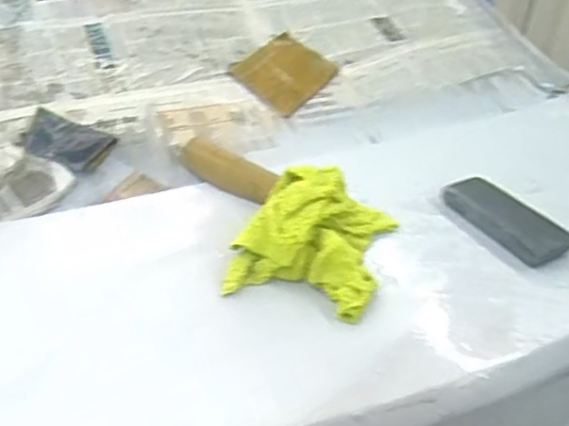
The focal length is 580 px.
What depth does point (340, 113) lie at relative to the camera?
84.4cm

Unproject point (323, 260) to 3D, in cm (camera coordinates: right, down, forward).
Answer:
(3.7, 4.6, 56.9)

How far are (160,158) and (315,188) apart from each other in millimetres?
222

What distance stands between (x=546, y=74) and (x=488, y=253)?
0.55 metres

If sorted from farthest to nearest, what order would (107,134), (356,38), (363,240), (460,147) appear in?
(356,38), (460,147), (107,134), (363,240)

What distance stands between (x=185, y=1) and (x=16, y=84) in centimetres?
29.1

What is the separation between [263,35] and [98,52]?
0.808ft

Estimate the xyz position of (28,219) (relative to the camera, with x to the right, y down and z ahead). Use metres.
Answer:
(-0.293, 0.007, 0.650)

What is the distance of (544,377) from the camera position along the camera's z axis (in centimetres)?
56.1

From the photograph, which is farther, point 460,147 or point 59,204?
point 460,147

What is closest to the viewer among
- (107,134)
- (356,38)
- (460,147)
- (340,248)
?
(340,248)

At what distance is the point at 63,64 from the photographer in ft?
2.51

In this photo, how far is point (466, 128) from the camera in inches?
34.48

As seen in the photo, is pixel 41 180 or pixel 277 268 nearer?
pixel 277 268

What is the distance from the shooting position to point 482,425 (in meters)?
0.53

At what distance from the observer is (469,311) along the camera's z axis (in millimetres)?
594

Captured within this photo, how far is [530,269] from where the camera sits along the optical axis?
627 mm

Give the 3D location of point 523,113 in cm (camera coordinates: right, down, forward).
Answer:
(37.3, -15.6, 93.9)

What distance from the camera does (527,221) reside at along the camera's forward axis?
0.67 m

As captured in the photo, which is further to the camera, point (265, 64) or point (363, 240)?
point (265, 64)

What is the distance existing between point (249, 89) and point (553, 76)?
566 millimetres

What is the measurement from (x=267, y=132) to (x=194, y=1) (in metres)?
0.27

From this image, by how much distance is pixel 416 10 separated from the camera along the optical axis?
3.361 ft
